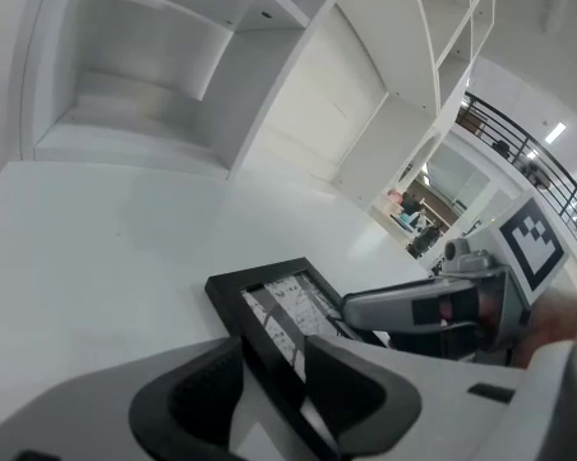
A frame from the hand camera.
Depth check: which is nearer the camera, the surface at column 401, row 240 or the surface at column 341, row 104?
the surface at column 341, row 104
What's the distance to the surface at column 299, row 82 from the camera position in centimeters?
50.5 centimetres
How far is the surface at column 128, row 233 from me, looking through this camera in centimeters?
12.3 centimetres
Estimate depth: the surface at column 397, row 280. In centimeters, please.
38.0 centimetres
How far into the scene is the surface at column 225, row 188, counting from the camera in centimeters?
26.9 centimetres
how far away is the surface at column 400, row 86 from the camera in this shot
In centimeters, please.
62.7 centimetres
